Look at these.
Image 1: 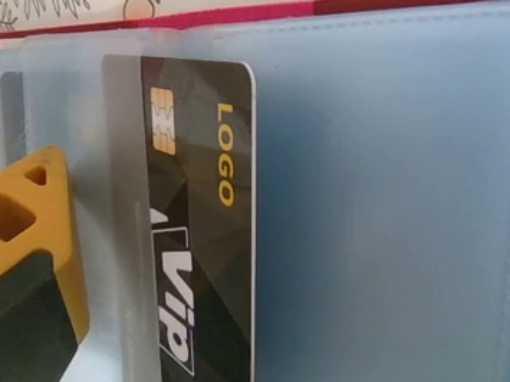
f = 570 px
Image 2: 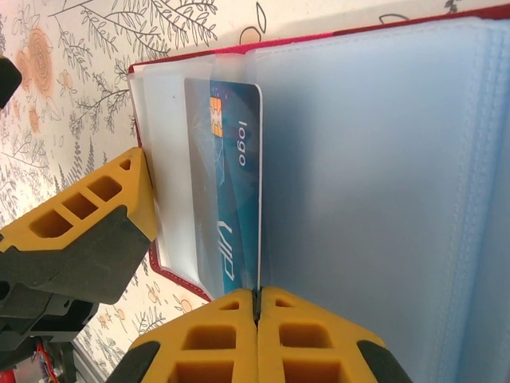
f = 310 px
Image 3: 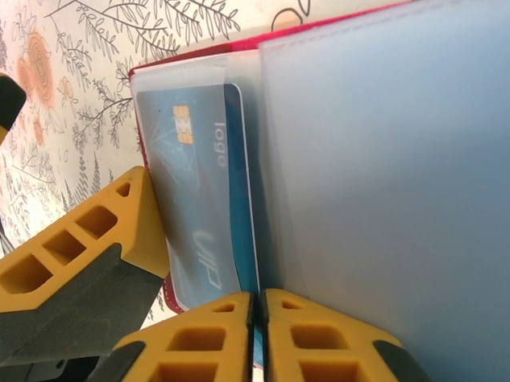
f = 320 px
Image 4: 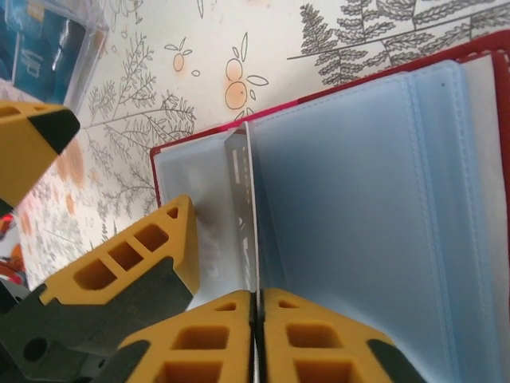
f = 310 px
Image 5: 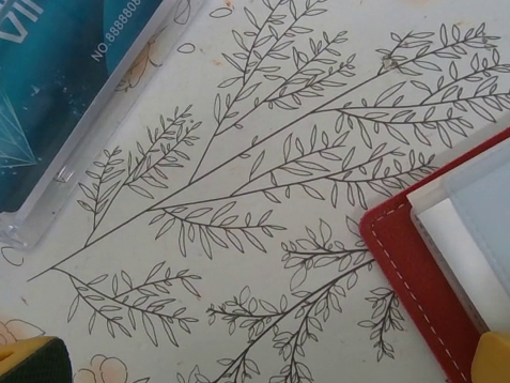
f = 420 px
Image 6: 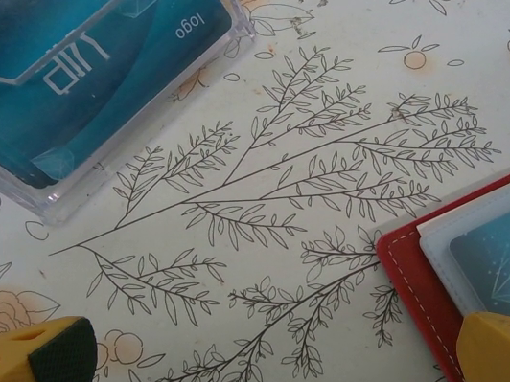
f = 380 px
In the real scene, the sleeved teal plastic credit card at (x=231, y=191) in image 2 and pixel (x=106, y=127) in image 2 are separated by 0.119 meters, point to point.
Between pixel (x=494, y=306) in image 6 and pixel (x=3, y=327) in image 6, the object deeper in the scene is pixel (x=3, y=327) in image 6.
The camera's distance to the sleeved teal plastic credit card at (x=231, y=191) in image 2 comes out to 0.097 meters.
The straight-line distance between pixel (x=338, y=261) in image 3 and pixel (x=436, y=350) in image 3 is 0.027 meters.
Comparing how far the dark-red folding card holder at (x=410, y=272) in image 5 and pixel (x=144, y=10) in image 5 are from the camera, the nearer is the dark-red folding card holder at (x=410, y=272) in image 5.
